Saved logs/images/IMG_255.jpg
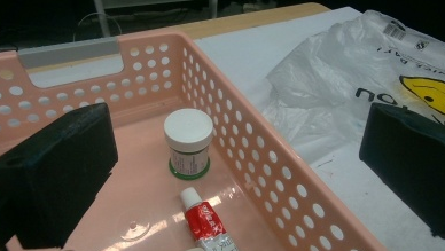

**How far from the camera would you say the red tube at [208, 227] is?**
7.2 inches

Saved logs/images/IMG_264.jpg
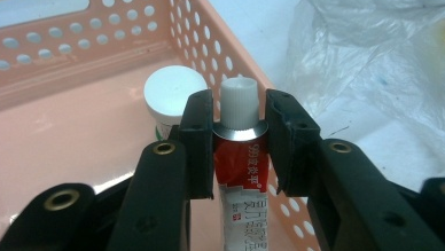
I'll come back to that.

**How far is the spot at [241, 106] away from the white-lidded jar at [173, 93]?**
2.8 inches

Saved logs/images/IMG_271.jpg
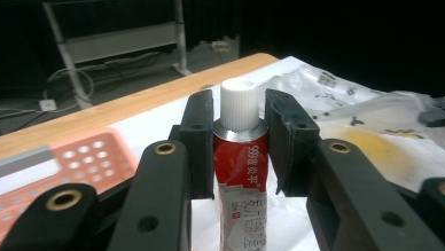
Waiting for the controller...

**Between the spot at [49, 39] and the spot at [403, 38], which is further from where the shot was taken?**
The spot at [49, 39]

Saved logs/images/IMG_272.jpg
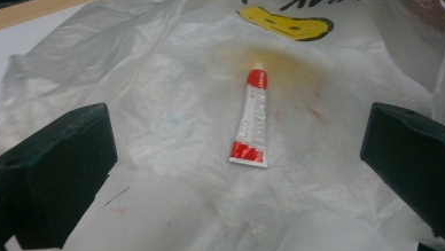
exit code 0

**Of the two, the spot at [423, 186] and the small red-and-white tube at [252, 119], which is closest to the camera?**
The spot at [423, 186]

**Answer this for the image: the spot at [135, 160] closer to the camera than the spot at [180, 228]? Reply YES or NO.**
NO

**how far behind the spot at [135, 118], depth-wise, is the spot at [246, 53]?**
3.6 inches

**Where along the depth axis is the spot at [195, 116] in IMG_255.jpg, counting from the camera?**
8.3 inches

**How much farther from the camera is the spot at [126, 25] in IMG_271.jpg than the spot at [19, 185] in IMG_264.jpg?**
55.1 inches

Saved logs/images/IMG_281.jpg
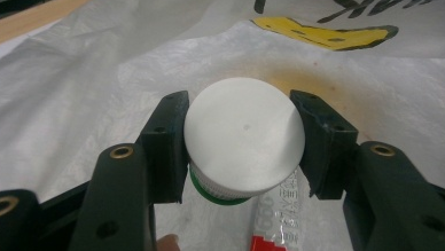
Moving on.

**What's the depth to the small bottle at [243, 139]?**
3.6 inches

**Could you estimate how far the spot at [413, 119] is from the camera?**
8.5 inches

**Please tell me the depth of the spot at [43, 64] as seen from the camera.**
10.0 inches

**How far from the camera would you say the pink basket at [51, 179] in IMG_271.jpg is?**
10.6 inches

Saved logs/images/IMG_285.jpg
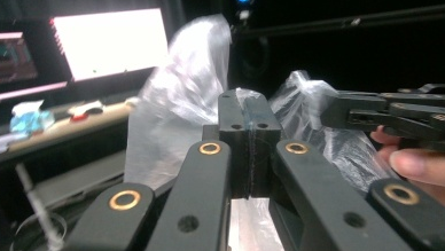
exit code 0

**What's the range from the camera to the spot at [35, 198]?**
51.9 inches

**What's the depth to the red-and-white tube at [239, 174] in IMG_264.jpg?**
3.9 inches

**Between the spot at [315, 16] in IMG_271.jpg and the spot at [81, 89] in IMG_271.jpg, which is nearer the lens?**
The spot at [315, 16] in IMG_271.jpg

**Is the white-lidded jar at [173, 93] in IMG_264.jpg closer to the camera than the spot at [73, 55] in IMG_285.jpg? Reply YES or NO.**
YES

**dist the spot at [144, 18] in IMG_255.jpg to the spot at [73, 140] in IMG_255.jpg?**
79.9 inches

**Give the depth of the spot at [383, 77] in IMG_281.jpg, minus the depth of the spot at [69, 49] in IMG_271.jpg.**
-45.7 inches

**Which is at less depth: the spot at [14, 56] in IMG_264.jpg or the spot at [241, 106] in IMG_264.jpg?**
The spot at [241, 106] in IMG_264.jpg

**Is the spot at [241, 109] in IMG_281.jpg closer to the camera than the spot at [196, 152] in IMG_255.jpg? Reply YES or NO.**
YES

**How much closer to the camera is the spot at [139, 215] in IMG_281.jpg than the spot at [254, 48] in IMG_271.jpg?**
56.3 inches

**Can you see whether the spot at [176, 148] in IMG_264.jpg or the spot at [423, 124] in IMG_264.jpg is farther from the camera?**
The spot at [423, 124] in IMG_264.jpg

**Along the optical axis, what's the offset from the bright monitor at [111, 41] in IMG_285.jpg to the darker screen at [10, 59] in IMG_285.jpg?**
-9.5 inches

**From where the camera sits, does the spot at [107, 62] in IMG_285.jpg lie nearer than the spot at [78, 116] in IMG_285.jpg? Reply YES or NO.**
NO

